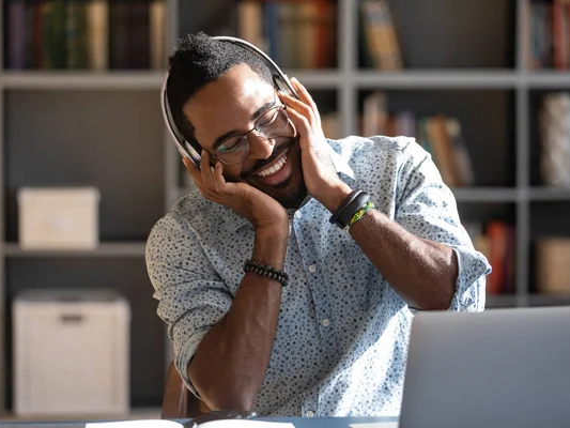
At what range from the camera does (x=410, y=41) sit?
6.17 metres

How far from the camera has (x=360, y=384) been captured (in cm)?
278

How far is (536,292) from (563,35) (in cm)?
98

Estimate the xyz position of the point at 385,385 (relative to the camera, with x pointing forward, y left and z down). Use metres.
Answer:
(2.83, -0.18, 0.31)

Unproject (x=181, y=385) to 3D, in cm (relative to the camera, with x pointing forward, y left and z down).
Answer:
(270, 18, 30)

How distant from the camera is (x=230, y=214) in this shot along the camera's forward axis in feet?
9.64

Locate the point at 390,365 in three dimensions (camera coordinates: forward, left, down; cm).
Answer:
(285, -19, 28)

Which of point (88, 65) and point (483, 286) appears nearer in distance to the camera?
point (483, 286)

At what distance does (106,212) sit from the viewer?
619cm

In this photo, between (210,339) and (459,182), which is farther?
(459,182)

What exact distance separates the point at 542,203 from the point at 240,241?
349cm

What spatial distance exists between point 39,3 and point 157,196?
35.0 inches

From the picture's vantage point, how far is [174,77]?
2.80 meters

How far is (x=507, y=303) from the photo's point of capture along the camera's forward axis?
5.81m

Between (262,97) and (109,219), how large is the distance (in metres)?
3.54

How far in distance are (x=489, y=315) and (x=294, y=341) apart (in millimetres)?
1032

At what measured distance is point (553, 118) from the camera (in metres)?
5.80

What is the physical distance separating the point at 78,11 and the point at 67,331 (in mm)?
1171

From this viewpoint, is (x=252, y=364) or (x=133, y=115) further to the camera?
(x=133, y=115)

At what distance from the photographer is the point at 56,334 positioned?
18.5 ft

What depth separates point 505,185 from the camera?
19.9 ft
